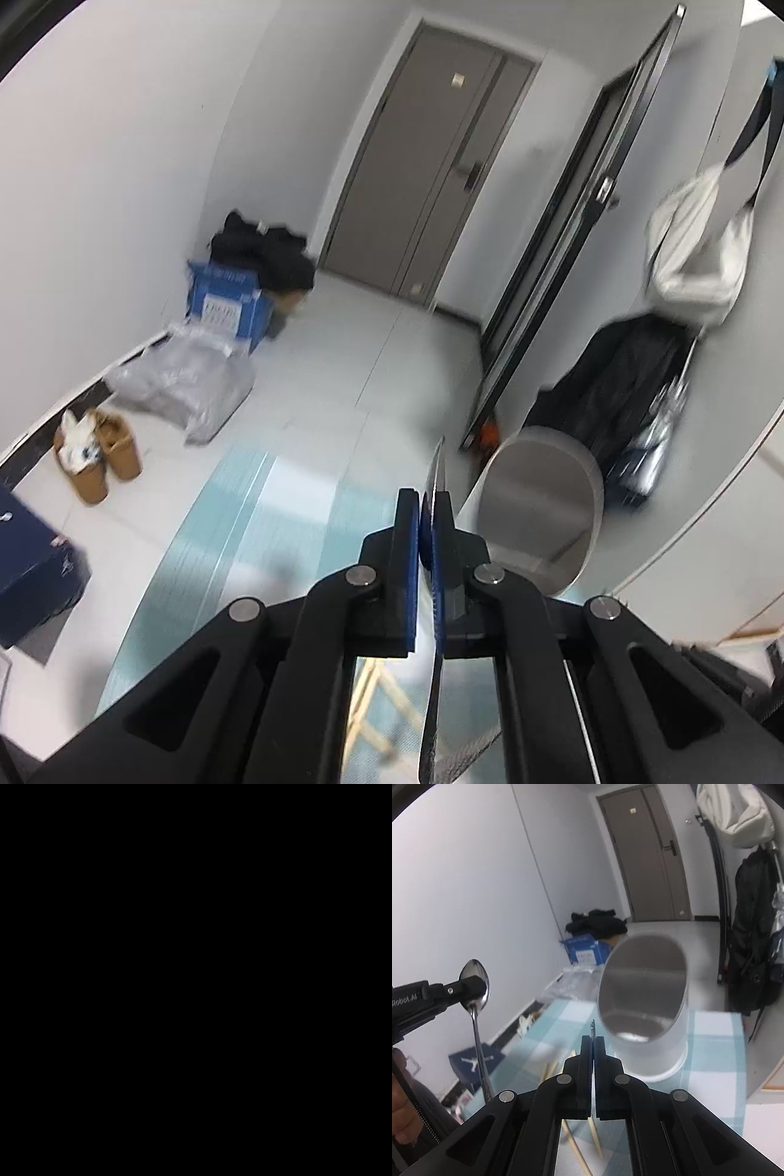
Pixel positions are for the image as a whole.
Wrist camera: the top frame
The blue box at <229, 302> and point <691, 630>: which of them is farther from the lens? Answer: blue box at <229, 302>
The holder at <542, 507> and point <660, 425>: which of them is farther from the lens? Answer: point <660, 425>
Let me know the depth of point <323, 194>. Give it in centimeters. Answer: 217.0
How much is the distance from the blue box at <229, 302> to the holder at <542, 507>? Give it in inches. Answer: 48.7
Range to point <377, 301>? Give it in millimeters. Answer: 2355
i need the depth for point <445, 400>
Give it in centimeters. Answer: 156.4
